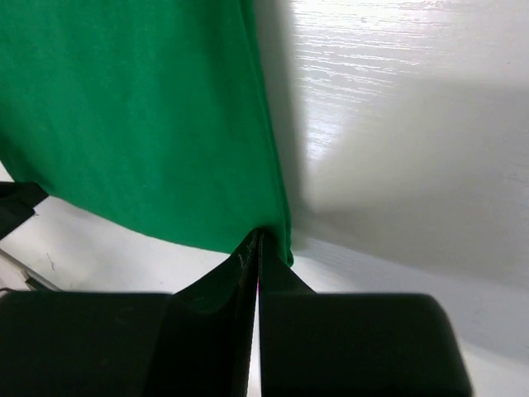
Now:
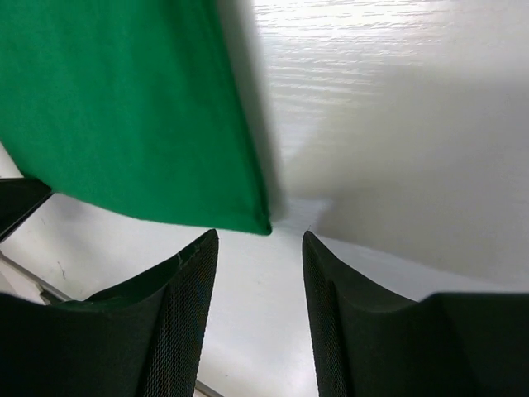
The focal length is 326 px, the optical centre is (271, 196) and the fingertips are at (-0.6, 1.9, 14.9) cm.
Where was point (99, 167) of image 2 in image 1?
[102, 178]
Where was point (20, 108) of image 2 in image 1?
[11, 105]
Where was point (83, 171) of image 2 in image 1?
[84, 179]
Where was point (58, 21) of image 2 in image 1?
[65, 23]
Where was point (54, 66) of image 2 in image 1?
[56, 69]
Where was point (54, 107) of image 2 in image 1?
[54, 111]
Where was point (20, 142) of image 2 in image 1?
[9, 139]
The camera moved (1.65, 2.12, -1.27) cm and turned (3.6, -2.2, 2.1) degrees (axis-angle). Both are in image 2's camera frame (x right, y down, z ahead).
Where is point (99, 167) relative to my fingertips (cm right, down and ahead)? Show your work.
Match in image 1: (102, 178)
Lens distortion: small
Corrected for the turn = (102, 178) rotated by (-3.6, 2.2, -2.1) degrees = (118, 204)
Disparity in y = 204 - 167 = 37 px
Pixels from centre = 204 - 196 = 8 px
Depth = (focal length * move down - pixels from centre * move ahead) / disparity = (326 * 2.12 - 8 * (-1.27)) / 37 = (691.12 - (-10.16)) / 37 = 701.28 / 37 = 19.0 cm
Right of the camera = (x - centre x) * depth / focal length = (99 - 271) * 19.0 / 326 = -10.0 cm
Down from the camera = (y - centre y) * depth / focal length = (167 - 196) * 19.0 / 326 = -1.7 cm
From the fingertips = (right, down, depth) - fingertips = (-10.0, -1.7, 19.0) - (-0.6, 1.9, 14.9) = (-9.4, -3.6, 4.1) cm
Would the fingertips close on that exact spot? no
